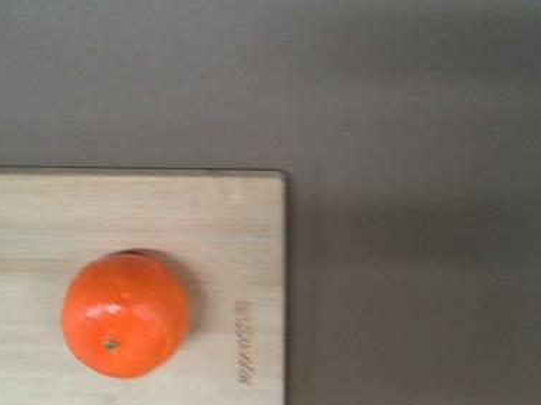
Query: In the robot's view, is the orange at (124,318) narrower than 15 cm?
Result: Yes
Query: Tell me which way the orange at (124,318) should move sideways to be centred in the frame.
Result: Right
